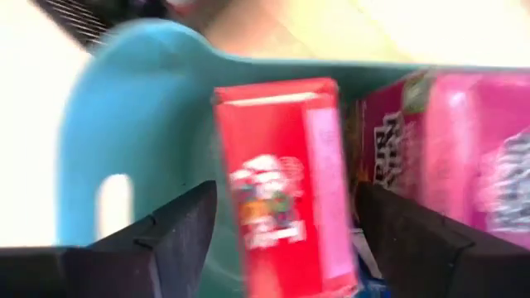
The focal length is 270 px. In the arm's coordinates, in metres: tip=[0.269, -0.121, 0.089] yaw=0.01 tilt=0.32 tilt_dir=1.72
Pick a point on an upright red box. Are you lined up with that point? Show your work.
Upright red box: pixel (281, 165)
Going straight down, the gripper lands at: (289, 192)
Gap right in the image ≈ -0.004 m
Gap up in the image ≈ 0.013 m
Image right, in the arm's axes = (cos(yaw), sin(yaw)) = (cos(0.01), sin(0.01)) = (1.000, 0.010)
Image up, in the arm's axes = (-sin(yaw), cos(yaw)) = (-0.010, 1.000)
Move = gap right · image right + gap up · image up = -0.004 · (1.000, 0.010) + 0.013 · (-0.010, 1.000) = (-0.004, 0.013) m
New position = tip + move = (0.269, -0.121) + (-0.004, 0.013) = (0.265, -0.108) m
Length of the move = √((-0.004)² + 0.013²) = 0.014 m
Lined up (within 0.02 m)? 0.014 < 0.02, so yes
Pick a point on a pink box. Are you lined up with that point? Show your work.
Pink box: pixel (472, 141)
Going straight down, the gripper lands at: (289, 192)
Gap right in the image ≈ 0.056 m
Gap up in the image ≈ 0.021 m
Image right, in the arm's axes = (cos(yaw), sin(yaw)) = (cos(0.01), sin(0.01)) = (1.000, 0.010)
Image up, in the arm's axes = (-sin(yaw), cos(yaw)) = (-0.010, 1.000)
Move = gap right · image right + gap up · image up = 0.056 · (1.000, 0.010) + 0.021 · (-0.010, 1.000) = (0.056, 0.022) m
New position = tip + move = (0.269, -0.121) + (0.056, 0.022) = (0.325, -0.099) m
Length of the move = √(0.056² + 0.022²) = 0.060 m
Lined up (within 0.02 m)? 0.060 ≥ 0.02, so no
